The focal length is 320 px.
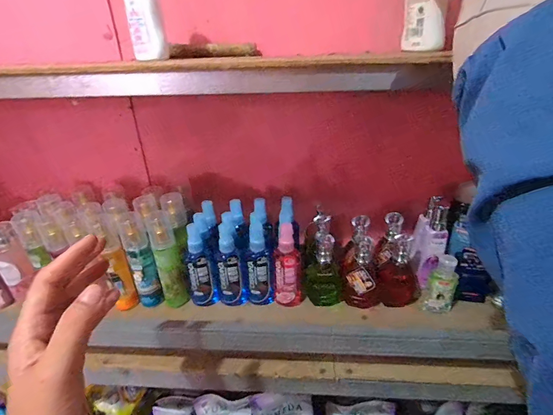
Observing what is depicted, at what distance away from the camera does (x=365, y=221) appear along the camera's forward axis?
0.518 meters

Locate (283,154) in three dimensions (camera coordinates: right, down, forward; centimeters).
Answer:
(1.3, -10.0, 61.0)

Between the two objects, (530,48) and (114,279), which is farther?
(114,279)

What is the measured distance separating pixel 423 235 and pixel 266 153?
1.013ft

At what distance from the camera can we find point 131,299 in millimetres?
526

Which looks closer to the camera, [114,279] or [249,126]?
[114,279]

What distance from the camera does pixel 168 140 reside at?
610 millimetres

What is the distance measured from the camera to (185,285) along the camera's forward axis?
52.2cm

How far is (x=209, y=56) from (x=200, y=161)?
19.5 centimetres

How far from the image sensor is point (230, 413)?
67.0 centimetres

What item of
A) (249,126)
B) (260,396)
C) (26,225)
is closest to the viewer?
(26,225)

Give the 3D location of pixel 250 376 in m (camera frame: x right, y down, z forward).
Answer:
(-0.035, 0.220, 0.422)

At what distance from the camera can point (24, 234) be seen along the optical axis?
48.3cm

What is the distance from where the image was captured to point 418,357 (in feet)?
1.261

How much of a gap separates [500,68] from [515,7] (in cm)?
4.4

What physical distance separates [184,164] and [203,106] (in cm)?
11.7

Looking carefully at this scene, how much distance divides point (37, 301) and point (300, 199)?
47.2cm

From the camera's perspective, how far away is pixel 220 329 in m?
0.394

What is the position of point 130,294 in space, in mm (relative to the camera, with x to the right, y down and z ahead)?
(-235, 140, 519)

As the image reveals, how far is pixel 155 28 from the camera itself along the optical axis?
0.414 m

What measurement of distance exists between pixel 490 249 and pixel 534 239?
0.039 metres

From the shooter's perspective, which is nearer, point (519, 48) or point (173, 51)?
point (519, 48)

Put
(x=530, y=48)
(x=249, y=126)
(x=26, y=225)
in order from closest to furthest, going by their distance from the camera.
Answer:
(x=530, y=48), (x=26, y=225), (x=249, y=126)
